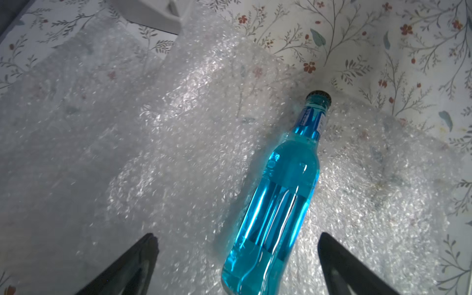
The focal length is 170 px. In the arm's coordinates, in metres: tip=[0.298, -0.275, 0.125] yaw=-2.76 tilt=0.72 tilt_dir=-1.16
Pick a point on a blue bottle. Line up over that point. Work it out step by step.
Blue bottle: at (256, 261)
Going straight down, the gripper lands at: (238, 215)
Error right in the picture ≈ 0.016 m
Error up in the picture ≈ -0.029 m
Picture right, in the arm's axes = (cos(yaw), sin(yaw)) = (cos(-2.76), sin(-2.76)) = (-0.928, -0.372)
Picture up, in the arm's axes = (-sin(yaw), cos(yaw)) = (0.372, -0.928)
Move = error right * picture right + error up * picture up = 0.016 * (-0.928, -0.372) + (-0.029) * (0.372, -0.928) = (-0.026, 0.021) m
Target = tip + move = (0.298, -0.275) + (-0.026, 0.021) = (0.272, -0.254) m
Distance to move = sqrt((-0.026)^2 + 0.021^2) = 0.033 m
Already lined up (within 0.02 m)? 0.033 >= 0.02, so no
